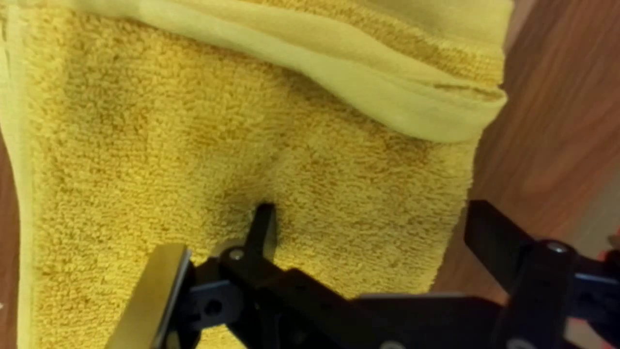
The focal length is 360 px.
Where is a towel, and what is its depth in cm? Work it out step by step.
Location: (146, 146)
Edges: (14, 174), (472, 174)
Size in the image = 472 − 14 = 458 px
Real size ≈ 18.5 cm
Distance = focal length × real size ÷ size in the image = 360 × 18.5 ÷ 458 = 14.5 cm
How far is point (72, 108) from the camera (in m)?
0.131
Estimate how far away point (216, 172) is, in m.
0.148
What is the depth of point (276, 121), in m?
0.141
